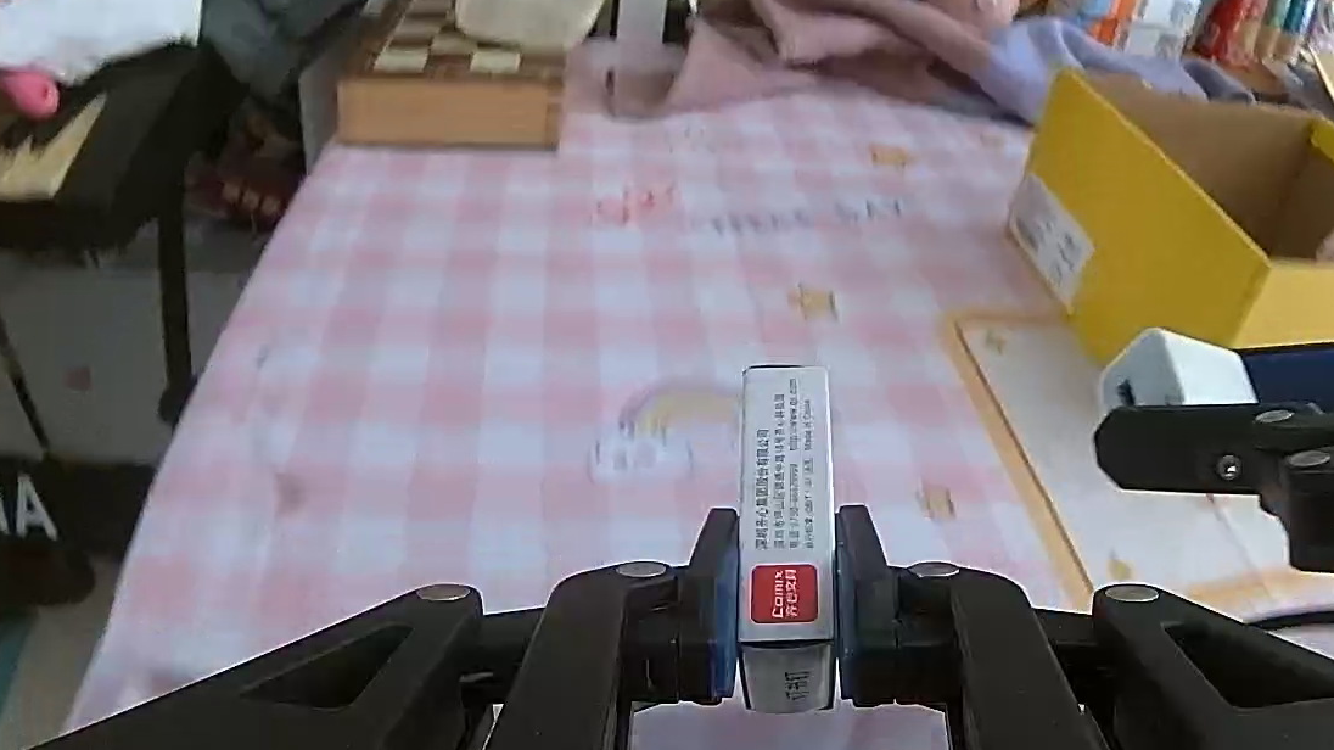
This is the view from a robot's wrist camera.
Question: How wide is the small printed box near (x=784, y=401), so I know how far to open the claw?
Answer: 1.2 centimetres

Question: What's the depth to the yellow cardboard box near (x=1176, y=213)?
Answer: 40.5 centimetres

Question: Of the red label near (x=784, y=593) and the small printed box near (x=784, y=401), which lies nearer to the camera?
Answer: the red label

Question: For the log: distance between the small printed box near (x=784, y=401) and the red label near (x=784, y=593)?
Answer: 3.6 centimetres

